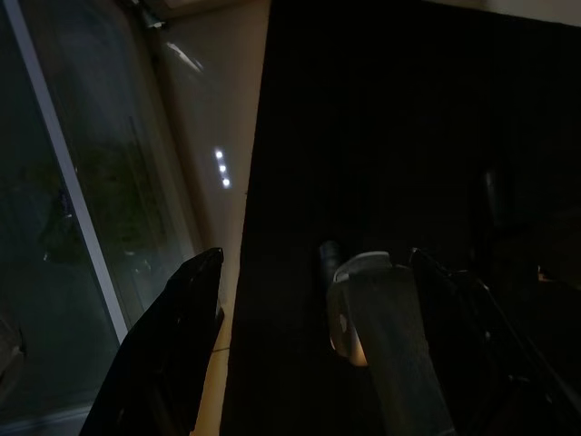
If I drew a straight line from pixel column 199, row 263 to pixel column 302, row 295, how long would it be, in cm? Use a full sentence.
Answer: The distance of pixel column 199, row 263 from pixel column 302, row 295 is about 55 centimeters.
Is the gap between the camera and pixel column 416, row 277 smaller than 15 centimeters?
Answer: yep
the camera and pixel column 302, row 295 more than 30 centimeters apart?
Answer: yep
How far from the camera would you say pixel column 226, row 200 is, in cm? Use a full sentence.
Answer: The distance between the lens and pixel column 226, row 200 is 60 centimeters.
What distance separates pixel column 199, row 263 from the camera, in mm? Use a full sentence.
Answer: Pixel column 199, row 263 lies at roughly 98 millimeters from the camera.
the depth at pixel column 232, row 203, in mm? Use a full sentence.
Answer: The camera is separated from pixel column 232, row 203 by 606 millimeters.
